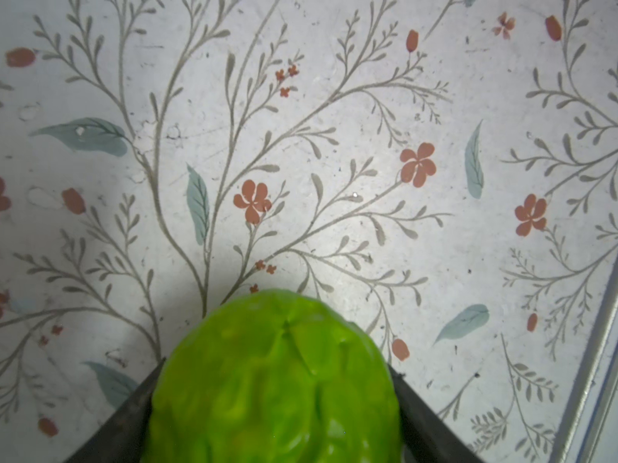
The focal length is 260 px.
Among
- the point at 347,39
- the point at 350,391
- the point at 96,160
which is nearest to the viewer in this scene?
the point at 350,391

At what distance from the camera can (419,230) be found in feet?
0.403

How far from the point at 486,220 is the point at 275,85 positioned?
0.110 metres

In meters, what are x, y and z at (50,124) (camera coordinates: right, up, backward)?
(-0.093, 0.036, -0.082)

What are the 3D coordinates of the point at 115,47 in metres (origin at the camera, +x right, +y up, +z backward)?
(-0.070, 0.063, -0.085)

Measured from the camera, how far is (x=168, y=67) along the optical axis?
9.1cm

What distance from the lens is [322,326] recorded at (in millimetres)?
70

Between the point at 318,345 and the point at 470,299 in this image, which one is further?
the point at 470,299

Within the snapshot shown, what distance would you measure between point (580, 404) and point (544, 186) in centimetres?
11.0

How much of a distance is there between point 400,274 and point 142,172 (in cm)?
11.5

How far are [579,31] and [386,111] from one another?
100 mm

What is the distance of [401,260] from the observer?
4.80 inches

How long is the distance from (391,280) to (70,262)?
0.428 ft

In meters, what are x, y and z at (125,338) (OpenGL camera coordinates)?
(-0.072, -0.040, -0.094)

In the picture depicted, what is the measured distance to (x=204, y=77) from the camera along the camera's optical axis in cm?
9.4

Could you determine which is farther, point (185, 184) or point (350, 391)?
point (185, 184)

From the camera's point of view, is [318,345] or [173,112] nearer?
[318,345]

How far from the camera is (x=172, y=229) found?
0.314 ft

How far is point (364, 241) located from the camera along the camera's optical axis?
0.117 m

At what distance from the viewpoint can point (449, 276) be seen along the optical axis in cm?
12.9

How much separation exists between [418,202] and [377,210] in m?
0.019

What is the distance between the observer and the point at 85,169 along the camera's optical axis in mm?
86

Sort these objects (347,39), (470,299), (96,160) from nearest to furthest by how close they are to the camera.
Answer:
(96,160) → (347,39) → (470,299)
